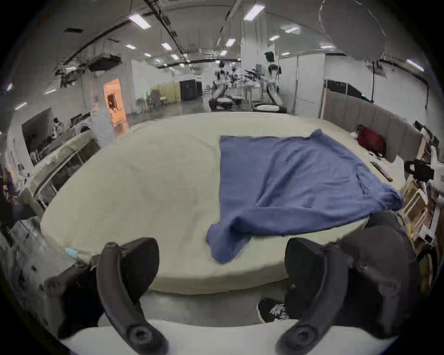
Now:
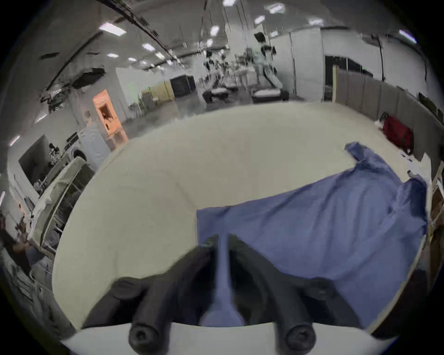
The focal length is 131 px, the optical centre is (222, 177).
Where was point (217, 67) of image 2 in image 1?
[226, 77]
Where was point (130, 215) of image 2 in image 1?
[160, 150]
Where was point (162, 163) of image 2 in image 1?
[183, 131]
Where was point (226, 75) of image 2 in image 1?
[233, 87]
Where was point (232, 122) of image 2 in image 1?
[234, 118]
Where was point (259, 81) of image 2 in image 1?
[262, 97]
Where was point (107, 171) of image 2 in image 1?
[129, 136]
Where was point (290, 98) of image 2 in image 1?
[287, 113]
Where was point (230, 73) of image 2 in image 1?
[237, 85]
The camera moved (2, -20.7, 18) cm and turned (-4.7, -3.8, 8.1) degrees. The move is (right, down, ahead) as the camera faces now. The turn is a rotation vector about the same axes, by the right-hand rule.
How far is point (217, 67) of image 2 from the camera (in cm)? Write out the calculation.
Match in image 1: (226, 77)
Lens distortion: too large to triangulate
Depth by eye ≈ 259.9 cm
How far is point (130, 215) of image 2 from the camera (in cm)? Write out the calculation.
Match in image 1: (160, 150)
Lens distortion: too large to triangulate
Depth by eye ≈ 27.8 cm
